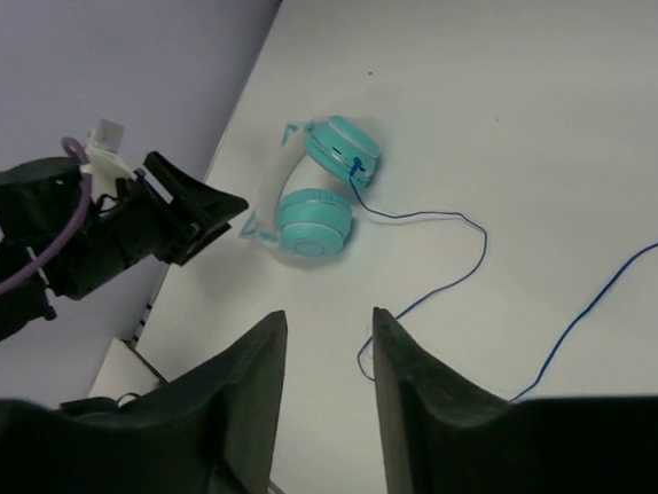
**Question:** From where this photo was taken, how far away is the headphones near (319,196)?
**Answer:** 46.5 centimetres.

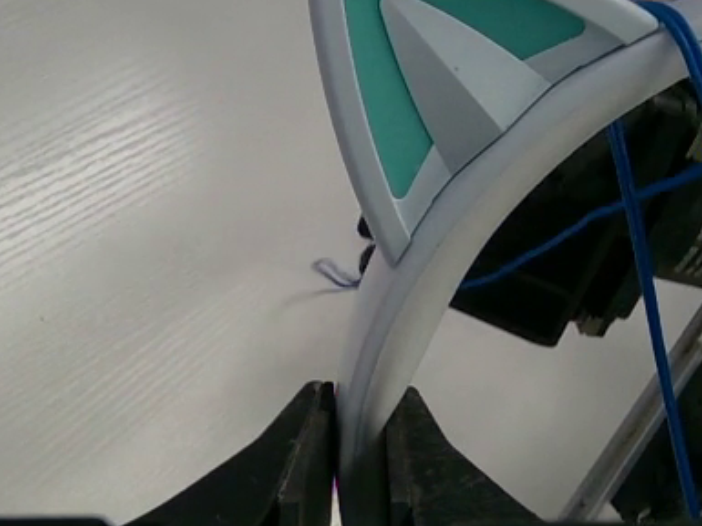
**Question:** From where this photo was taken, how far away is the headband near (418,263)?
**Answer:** 11.2 centimetres.

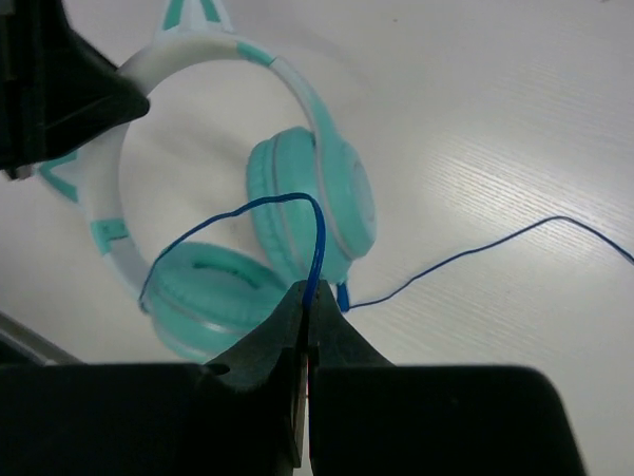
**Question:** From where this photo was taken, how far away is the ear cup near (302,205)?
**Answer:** 21.5 centimetres.

